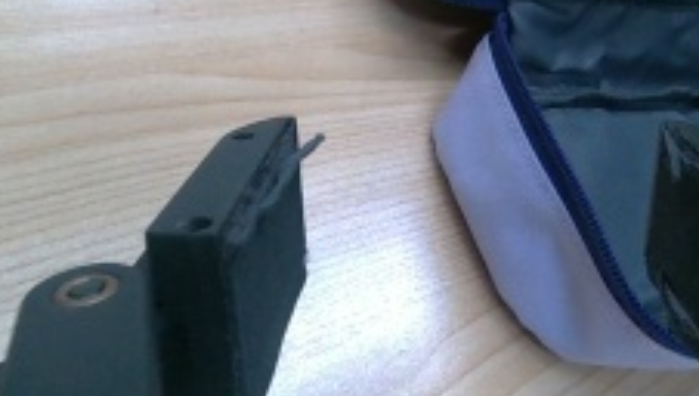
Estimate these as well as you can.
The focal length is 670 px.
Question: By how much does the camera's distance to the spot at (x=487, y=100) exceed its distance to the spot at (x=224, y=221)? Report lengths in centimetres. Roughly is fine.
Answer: 12 cm

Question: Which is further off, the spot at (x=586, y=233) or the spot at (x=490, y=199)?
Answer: the spot at (x=490, y=199)

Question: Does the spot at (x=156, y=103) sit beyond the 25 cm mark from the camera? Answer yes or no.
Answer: no

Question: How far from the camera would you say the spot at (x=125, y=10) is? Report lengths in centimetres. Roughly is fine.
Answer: 22 cm

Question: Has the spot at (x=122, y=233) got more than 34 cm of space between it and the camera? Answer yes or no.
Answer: no

